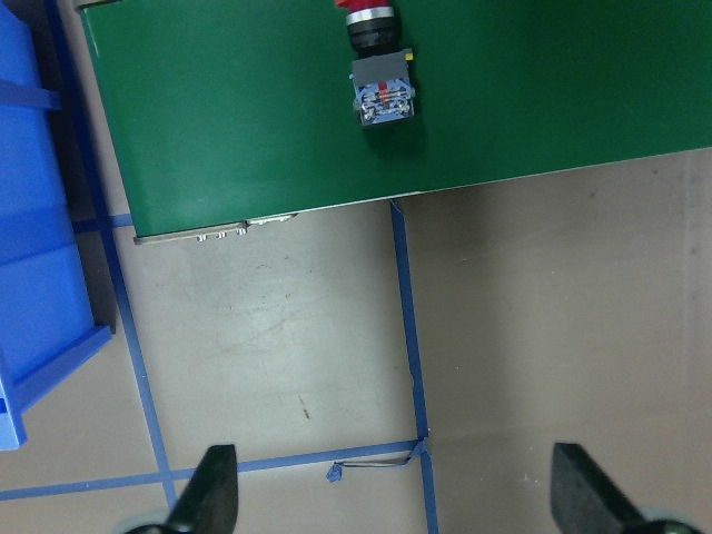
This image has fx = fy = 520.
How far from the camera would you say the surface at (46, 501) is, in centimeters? About 48.1 cm.
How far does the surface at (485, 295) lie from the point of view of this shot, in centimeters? Maybe 44.2 cm.
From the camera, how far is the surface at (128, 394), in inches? Maybe 18.0 in.
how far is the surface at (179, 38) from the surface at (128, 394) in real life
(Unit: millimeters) I'd say 303 mm.
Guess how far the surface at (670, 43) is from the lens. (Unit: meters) I'd say 0.332 m.
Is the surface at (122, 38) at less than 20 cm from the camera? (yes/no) No
